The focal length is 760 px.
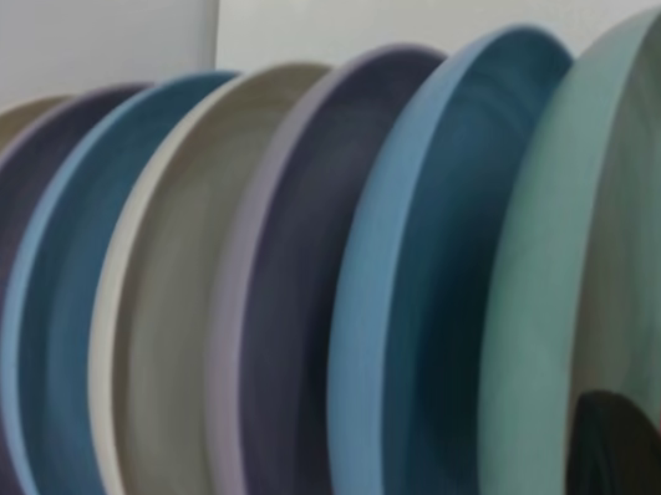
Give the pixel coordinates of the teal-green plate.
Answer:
(603,280)

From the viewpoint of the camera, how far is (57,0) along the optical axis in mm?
383

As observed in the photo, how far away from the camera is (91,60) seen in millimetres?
400

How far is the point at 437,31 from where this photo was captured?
38.2 cm

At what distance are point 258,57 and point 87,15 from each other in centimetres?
9.1

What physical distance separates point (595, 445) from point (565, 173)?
2.67 inches

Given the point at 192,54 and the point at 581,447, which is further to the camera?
the point at 192,54

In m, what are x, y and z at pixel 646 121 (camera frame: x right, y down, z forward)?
(0.104, -0.041, 0.250)

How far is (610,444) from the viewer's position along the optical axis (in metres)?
0.106

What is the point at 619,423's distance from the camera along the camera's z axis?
111mm

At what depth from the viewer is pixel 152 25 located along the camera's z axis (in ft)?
1.376

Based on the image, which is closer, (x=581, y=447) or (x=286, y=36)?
(x=581, y=447)

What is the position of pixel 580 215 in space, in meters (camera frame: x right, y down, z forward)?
(0.050, -0.006, 0.152)

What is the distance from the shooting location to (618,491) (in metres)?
0.095

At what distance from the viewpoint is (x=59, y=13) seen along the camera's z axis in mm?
385

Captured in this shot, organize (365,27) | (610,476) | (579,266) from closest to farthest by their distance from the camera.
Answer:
(610,476) → (579,266) → (365,27)

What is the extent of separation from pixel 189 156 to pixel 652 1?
225 mm

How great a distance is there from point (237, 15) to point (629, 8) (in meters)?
0.214
